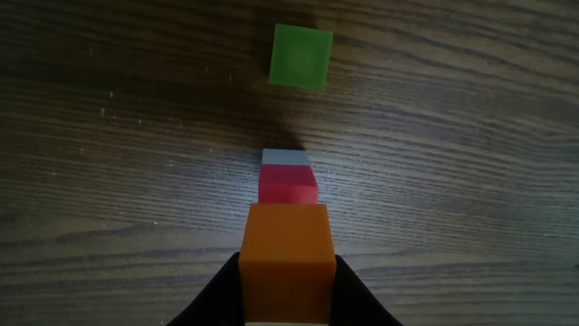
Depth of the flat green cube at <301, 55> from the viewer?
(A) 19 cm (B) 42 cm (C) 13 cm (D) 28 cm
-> C
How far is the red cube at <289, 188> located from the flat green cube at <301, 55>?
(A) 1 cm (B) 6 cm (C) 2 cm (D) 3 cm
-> B
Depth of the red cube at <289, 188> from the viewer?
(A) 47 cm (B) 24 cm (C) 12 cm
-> C
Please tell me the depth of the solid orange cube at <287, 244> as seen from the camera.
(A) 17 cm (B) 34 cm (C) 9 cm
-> C
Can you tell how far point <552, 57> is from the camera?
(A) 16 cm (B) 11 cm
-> A
